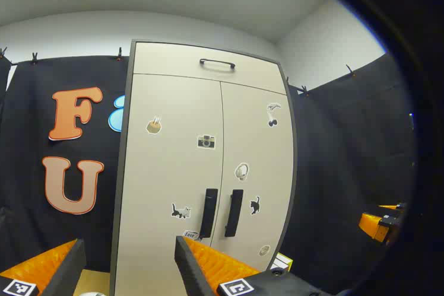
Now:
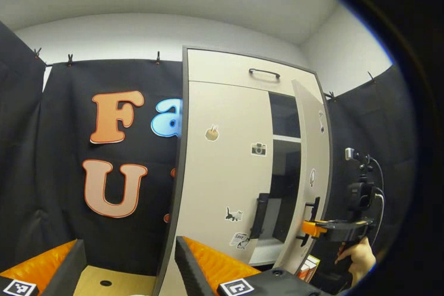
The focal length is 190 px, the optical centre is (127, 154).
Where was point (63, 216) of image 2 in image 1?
[27, 214]
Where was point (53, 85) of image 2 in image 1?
[17, 83]
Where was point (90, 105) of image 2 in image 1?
[50, 103]
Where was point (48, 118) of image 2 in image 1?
[11, 116]
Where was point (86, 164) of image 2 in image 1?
[45, 160]
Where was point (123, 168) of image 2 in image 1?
[80, 165]
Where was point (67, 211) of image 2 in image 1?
[30, 208]
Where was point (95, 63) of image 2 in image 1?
[57, 60]
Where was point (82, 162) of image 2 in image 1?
[41, 159]
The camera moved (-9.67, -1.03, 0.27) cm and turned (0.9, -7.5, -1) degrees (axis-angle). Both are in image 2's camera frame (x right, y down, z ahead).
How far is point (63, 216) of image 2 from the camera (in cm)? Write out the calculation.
Same point in image 1: (27, 214)
Lens distortion: too large to triangulate
Depth by eye ≈ 108.6 cm
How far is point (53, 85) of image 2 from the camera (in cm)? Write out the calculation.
Same point in image 1: (17, 83)
Lens distortion: too large to triangulate
Depth by eye ≈ 115.5 cm
